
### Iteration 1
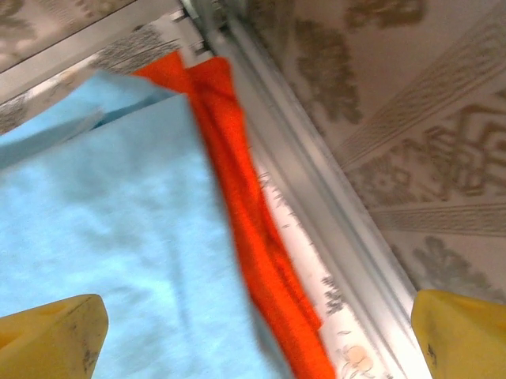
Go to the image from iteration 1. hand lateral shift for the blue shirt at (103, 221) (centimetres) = left 7.3

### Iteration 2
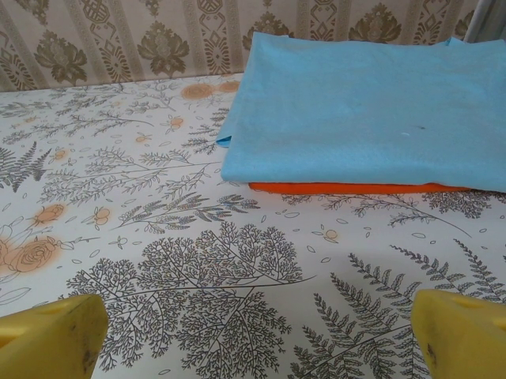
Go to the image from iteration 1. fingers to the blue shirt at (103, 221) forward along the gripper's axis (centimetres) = 5.6
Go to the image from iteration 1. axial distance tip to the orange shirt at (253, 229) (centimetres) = 6.7
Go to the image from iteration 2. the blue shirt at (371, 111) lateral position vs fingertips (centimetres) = right 9.3
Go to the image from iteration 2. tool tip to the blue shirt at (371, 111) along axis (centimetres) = 17.9
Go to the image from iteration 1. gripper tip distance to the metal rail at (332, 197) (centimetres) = 14.5
